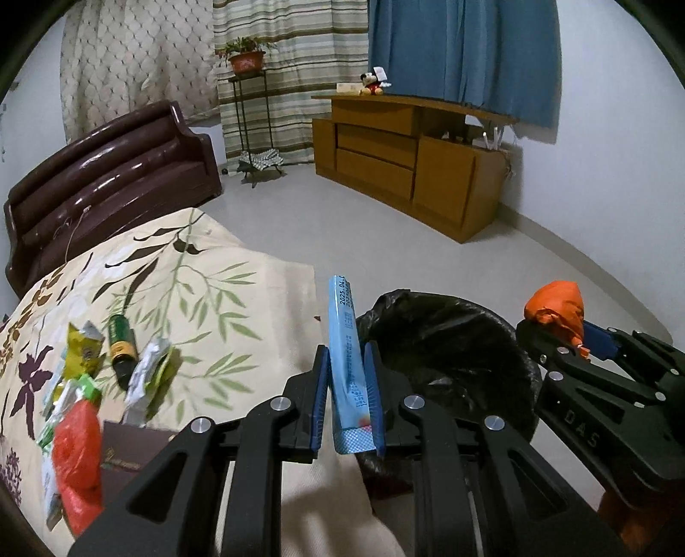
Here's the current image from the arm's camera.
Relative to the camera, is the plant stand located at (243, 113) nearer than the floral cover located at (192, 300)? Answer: No
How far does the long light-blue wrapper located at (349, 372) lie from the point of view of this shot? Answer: 10.5 cm
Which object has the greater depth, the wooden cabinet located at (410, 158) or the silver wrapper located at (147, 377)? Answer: The wooden cabinet
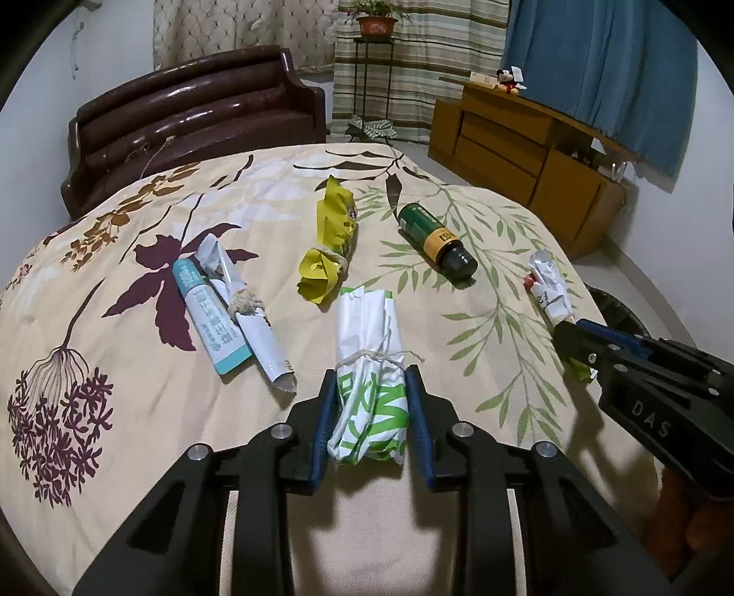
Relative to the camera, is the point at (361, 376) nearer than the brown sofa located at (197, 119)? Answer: Yes
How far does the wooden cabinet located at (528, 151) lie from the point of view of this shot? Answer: 114.6 cm
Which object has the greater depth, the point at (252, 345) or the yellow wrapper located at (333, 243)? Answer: The yellow wrapper located at (333, 243)
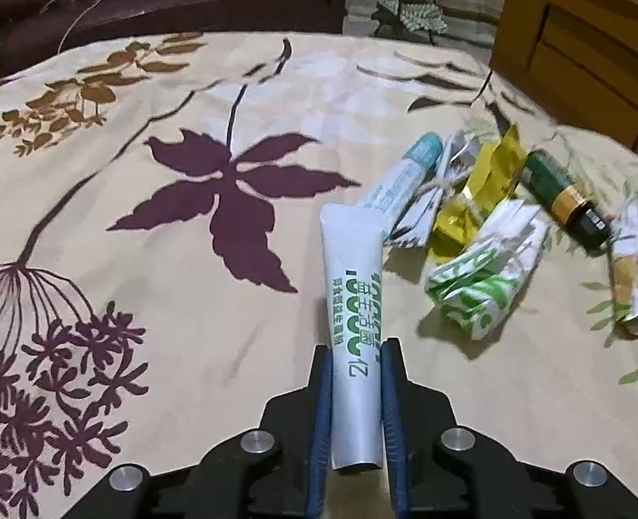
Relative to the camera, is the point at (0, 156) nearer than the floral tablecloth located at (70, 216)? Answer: No
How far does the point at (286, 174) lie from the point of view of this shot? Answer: 23.4 cm
